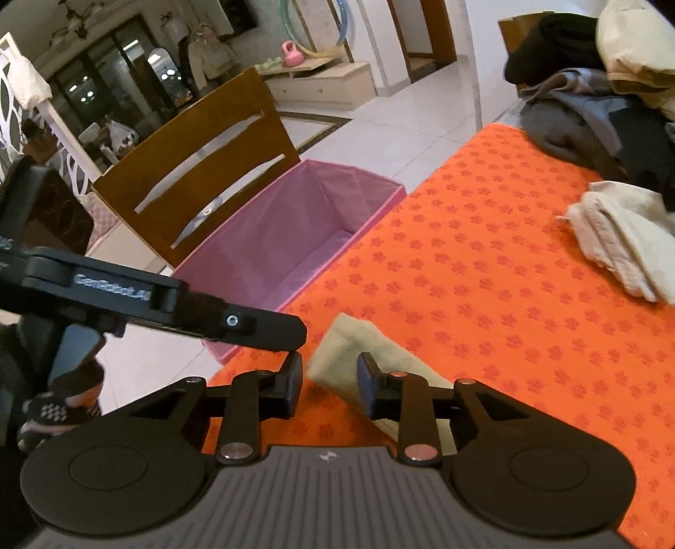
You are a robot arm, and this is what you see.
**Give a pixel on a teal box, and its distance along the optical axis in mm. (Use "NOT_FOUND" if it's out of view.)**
NOT_FOUND

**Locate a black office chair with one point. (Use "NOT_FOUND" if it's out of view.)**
NOT_FOUND

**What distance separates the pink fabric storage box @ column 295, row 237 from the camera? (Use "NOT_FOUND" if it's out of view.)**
I'd estimate 735 millimeters.

